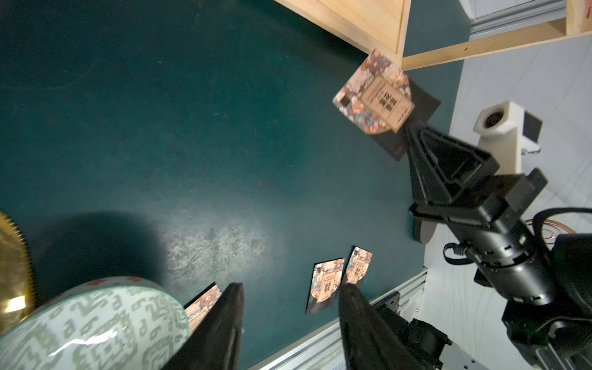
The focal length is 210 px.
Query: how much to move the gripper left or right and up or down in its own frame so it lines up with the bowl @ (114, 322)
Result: 0.162 meters left; 0.106 meters down
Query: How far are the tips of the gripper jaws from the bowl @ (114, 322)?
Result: about 0.200 meters
